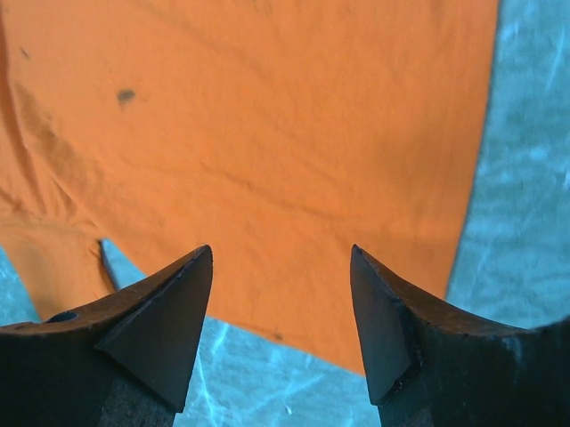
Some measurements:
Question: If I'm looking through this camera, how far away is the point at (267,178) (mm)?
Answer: Approximately 261 millimetres.

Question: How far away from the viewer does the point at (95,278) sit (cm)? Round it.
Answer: Roughly 37 centimetres.

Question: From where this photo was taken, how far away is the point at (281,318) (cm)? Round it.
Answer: Roughly 28 centimetres from the viewpoint.

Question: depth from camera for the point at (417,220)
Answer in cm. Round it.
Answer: The depth is 22 centimetres.

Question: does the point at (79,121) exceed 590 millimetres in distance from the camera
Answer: No

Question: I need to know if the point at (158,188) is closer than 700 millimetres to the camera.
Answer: Yes

